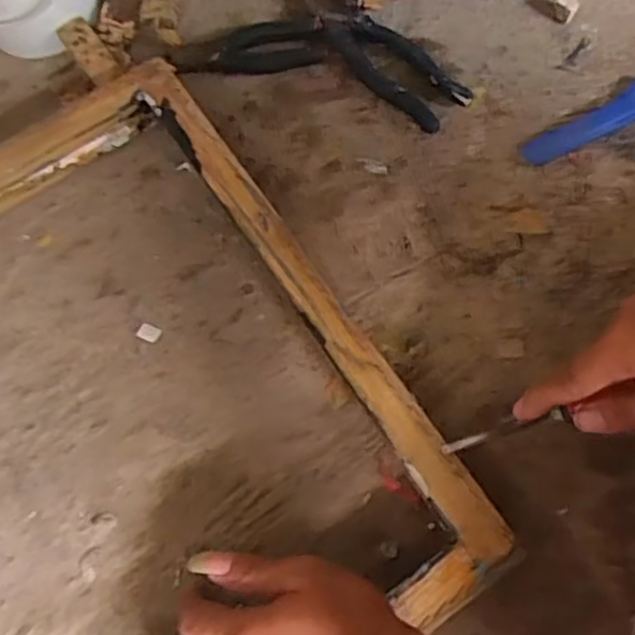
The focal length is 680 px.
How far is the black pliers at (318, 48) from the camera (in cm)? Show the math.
Opposite edges: (200, 42), (466, 106)
Real span across the view ≈ 24.0 cm
Span in the image = √((466 - 200)² + (106 - 42)²) = 274 px
Depth = focal length × real span / span in the image = 680 × 24.0 / 274 = 59.6 cm
